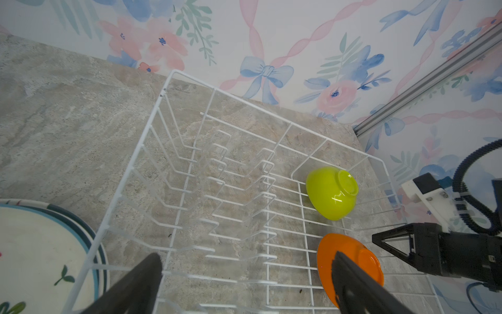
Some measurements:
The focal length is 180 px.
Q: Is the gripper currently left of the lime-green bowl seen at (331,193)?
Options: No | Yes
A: Yes
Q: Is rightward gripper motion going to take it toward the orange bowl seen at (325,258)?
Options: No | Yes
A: Yes
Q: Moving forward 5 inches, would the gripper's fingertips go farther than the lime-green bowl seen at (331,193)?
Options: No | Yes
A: No
